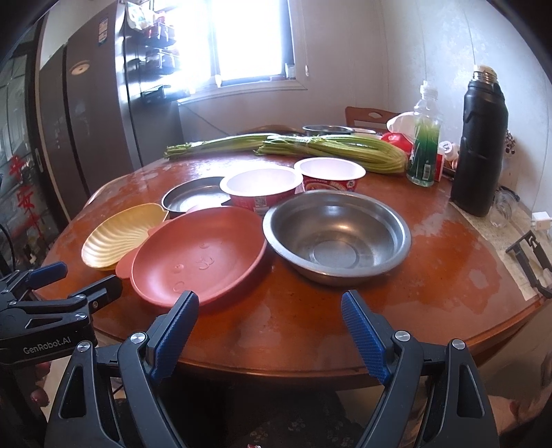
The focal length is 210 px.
camera range to the green-filled plastic bottle near (423, 148): 12.9 inches
camera range to the steel bowl near (336, 236): 9.6 inches
camera range to the spot at (115, 348): 2.4 inches
